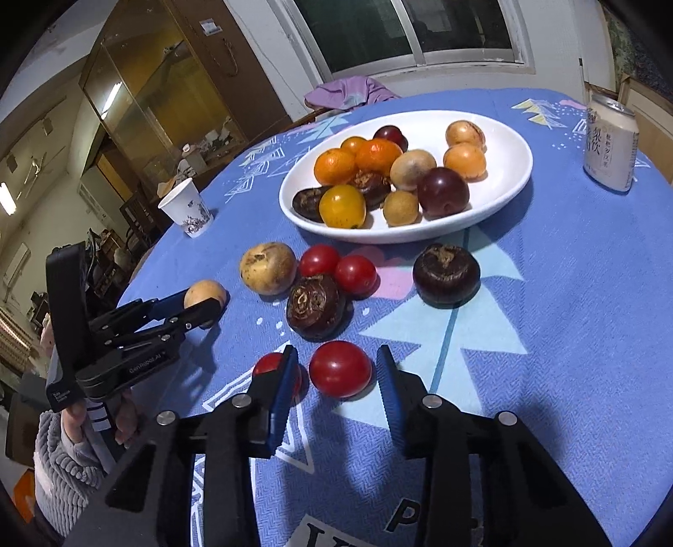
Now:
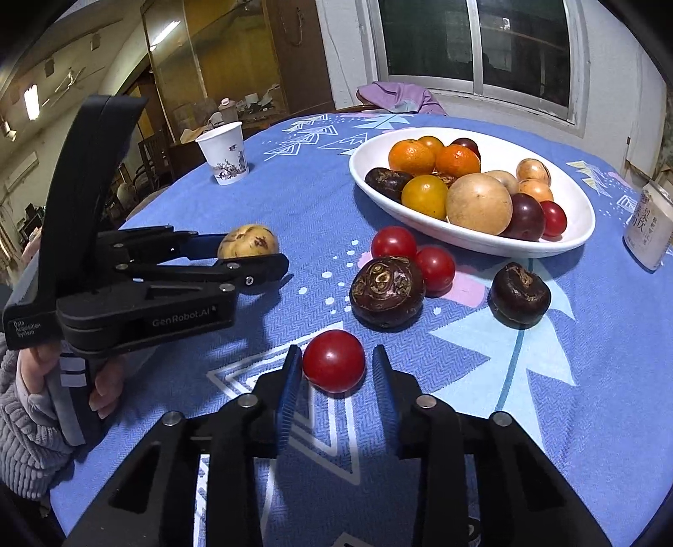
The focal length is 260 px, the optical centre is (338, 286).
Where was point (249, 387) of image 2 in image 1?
hidden
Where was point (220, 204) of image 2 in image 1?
[194, 257]
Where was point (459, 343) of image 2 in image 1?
[388, 338]
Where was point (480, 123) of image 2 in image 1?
[417, 98]
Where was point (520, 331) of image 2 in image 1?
[454, 310]
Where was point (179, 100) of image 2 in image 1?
[146, 156]
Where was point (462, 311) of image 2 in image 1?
[389, 305]
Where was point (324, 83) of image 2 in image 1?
[273, 101]
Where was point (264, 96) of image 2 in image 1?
[222, 131]
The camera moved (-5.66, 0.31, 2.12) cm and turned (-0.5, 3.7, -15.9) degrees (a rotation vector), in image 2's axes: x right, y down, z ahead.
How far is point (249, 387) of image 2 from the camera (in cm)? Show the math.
Match in image 1: hidden, so can't triangulate
Depth ≈ 13.2 cm
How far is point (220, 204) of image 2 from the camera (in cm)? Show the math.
Match in image 1: (194, 257)
Lens distortion: too large to triangulate
Depth ≈ 29.0 cm
